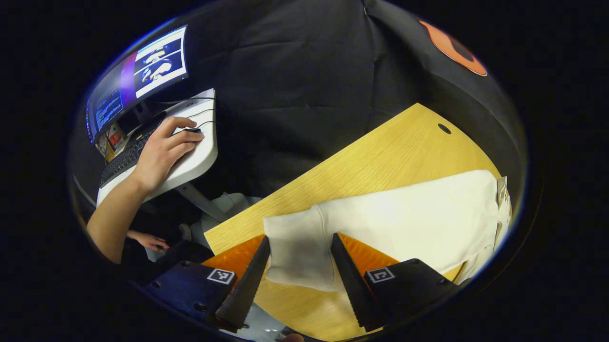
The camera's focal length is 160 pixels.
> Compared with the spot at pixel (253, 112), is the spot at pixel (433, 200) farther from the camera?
no
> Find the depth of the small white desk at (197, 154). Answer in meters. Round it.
approx. 0.20 m
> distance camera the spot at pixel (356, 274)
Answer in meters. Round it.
approx. 0.07 m
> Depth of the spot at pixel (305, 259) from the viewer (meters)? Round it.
approx. 0.13 m
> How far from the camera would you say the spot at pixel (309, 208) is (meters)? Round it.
approx. 0.17 m
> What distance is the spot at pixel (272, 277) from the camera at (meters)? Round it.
approx. 0.12 m
